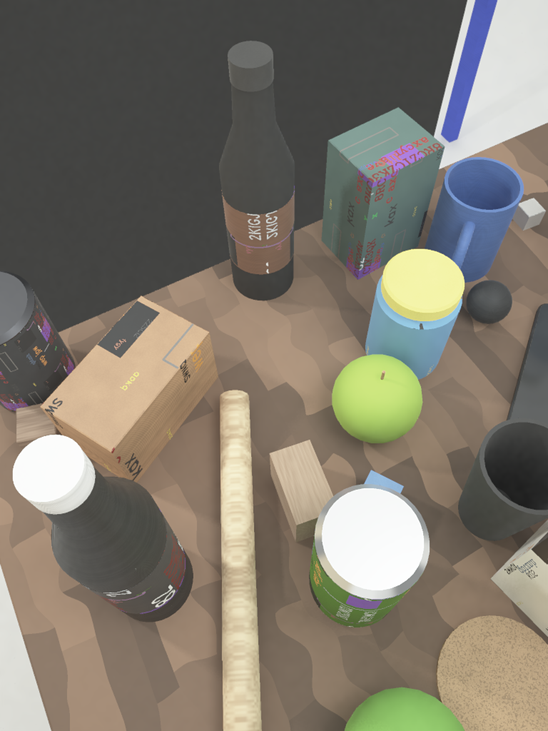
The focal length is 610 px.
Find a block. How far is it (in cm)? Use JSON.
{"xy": [300, 487], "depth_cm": 44.2}
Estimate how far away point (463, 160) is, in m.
0.542
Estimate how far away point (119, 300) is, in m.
1.083
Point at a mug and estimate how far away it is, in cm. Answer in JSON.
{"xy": [472, 223], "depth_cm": 52.2}
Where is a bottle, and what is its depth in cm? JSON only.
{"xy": [257, 179], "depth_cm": 46.0}
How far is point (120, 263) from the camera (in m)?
1.014
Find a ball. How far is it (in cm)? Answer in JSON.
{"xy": [489, 302], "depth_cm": 53.6}
